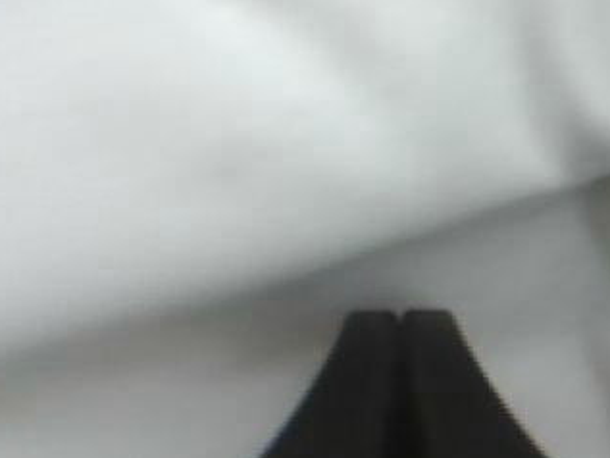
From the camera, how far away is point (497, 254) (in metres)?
0.125

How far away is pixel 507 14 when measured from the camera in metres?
0.113

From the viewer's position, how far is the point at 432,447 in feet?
0.285

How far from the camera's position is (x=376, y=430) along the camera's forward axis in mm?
90

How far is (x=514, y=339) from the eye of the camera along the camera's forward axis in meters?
0.129

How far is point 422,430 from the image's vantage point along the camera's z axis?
0.091 m

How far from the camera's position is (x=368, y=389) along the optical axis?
9.7 cm

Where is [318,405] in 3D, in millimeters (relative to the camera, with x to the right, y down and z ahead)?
(1, 17, 94)

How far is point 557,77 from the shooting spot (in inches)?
4.50

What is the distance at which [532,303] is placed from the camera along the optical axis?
0.419ft
